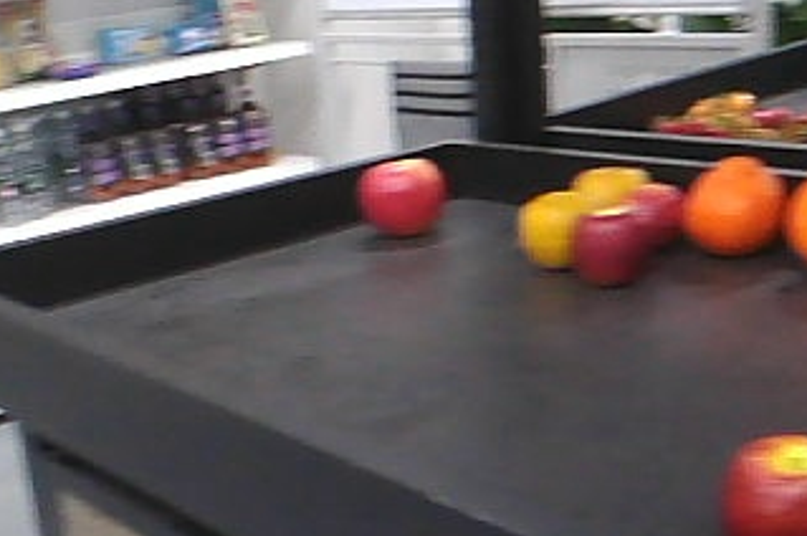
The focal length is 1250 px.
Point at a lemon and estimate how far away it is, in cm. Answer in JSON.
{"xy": [550, 218], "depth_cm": 120.9}
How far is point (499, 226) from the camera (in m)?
1.42
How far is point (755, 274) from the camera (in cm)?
115.3
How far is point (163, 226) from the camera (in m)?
1.33
